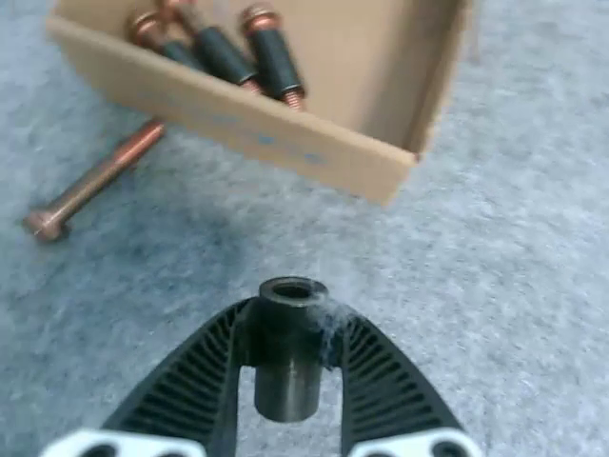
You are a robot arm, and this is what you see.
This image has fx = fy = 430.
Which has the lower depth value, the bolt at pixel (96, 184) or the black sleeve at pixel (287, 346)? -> black sleeve
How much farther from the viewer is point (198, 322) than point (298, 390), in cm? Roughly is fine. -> 7
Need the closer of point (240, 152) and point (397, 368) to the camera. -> point (397, 368)
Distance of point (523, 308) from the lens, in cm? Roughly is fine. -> 20
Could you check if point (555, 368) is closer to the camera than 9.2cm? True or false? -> false
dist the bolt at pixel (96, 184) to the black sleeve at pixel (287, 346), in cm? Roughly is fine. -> 13
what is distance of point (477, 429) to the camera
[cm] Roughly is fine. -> 18
